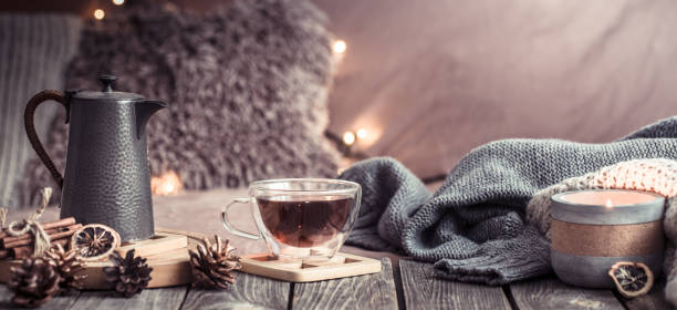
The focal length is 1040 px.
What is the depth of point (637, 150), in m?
1.217
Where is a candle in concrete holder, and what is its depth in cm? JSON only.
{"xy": [604, 234], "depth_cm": 101.8}
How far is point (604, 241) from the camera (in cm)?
102.0
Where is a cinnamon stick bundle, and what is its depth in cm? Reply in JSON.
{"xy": [30, 249], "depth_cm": 104.7}
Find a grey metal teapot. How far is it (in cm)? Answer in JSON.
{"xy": [102, 158], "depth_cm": 109.8}
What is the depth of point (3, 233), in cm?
104.6
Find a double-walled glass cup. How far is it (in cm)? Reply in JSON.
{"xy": [301, 215], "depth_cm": 107.6}
